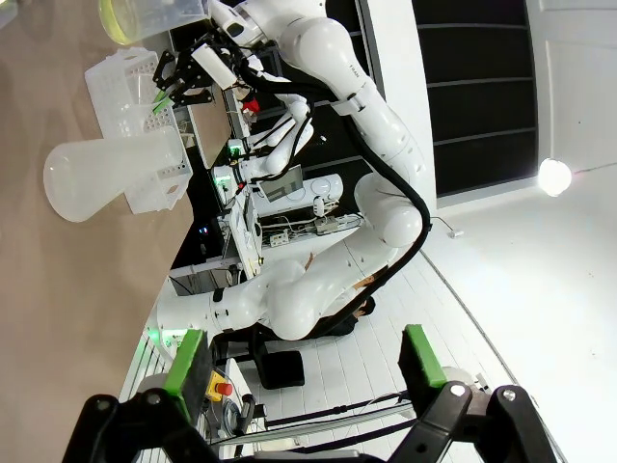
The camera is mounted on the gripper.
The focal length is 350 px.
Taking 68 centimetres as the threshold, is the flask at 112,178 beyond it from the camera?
No

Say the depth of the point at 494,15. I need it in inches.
About 151.4 inches from the camera.

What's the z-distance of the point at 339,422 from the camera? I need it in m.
Its depth is about 0.848 metres.

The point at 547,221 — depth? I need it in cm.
Its depth is about 404.8 centimetres.

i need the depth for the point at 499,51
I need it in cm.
410.2 centimetres from the camera.

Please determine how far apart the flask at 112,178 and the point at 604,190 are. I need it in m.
Around 5.646 metres.

